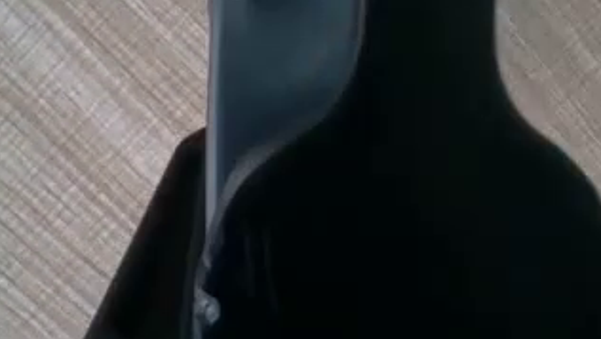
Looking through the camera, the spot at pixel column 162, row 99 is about 17 centimeters away.
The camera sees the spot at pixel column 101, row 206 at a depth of 17 centimeters.
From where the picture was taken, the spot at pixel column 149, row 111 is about 17 centimeters away.
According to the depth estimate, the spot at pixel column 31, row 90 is 16 centimeters from the camera.
